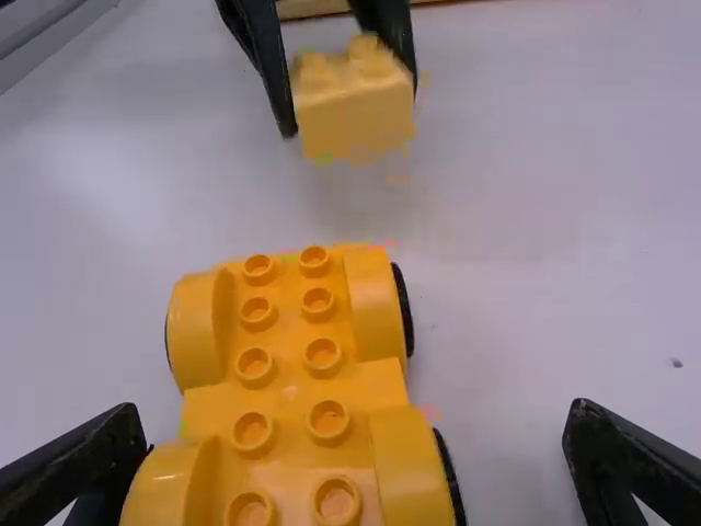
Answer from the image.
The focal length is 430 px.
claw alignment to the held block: 1 millimeter to the left, 62 millimeters up
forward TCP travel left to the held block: 56 millimeters
